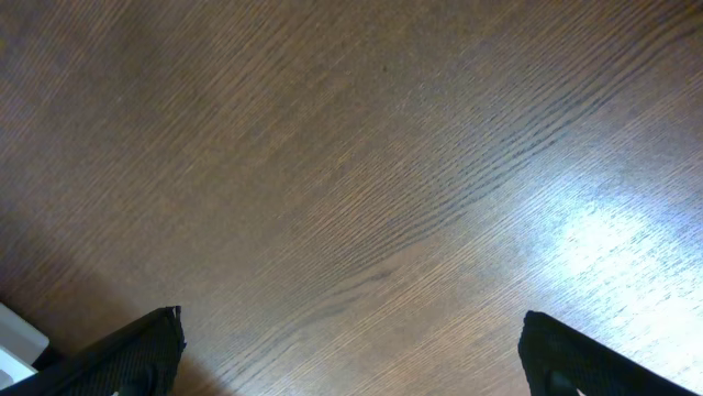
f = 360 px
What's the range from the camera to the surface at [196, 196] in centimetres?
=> approx. 28.2 cm
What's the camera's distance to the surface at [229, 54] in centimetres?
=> approx. 24.7 cm
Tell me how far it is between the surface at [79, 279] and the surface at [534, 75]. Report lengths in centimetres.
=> approx. 40.4 cm
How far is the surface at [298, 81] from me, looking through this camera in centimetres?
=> approx. 24.9 cm
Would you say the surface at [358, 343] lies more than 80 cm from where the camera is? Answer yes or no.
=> no
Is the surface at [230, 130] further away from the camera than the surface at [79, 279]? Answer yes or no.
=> no
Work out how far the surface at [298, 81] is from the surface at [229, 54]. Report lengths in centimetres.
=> approx. 5.2 cm
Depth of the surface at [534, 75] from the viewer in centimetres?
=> approx. 23.4 cm
